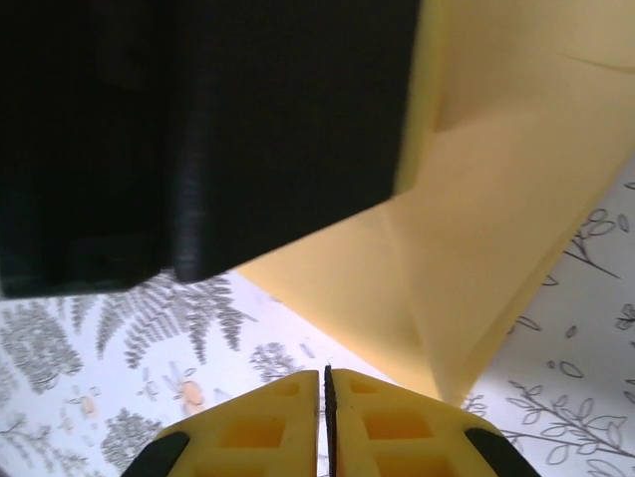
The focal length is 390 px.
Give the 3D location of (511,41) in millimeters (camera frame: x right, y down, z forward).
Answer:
(44, -44, 87)

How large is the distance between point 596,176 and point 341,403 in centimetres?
7.3

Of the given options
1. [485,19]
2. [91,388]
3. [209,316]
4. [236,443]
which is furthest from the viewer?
[91,388]

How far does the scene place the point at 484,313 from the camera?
0.330 ft

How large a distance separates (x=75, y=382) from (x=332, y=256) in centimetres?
16.8

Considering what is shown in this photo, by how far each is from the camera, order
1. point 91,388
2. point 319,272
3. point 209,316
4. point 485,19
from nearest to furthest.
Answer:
point 485,19
point 319,272
point 209,316
point 91,388

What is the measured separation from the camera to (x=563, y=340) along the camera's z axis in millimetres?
93

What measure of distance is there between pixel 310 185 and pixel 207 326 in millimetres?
108

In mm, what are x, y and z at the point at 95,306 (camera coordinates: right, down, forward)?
(-102, 31, 179)

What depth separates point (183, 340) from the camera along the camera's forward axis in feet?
0.509

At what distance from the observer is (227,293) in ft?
0.458

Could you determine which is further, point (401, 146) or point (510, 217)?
point (510, 217)

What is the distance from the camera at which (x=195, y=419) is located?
6.7 centimetres

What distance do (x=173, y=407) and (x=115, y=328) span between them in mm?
44

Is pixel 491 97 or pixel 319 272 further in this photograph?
pixel 319 272

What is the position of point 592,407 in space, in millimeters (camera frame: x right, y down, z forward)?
(66, 41, 92)

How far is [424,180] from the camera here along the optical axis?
0.332 ft

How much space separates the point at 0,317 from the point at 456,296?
0.833ft

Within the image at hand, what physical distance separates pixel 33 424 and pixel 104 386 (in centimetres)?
8.7

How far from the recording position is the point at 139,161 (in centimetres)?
4.9

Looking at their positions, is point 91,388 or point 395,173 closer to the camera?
point 395,173

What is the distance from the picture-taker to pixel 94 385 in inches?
7.55

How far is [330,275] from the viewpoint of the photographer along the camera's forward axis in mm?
119
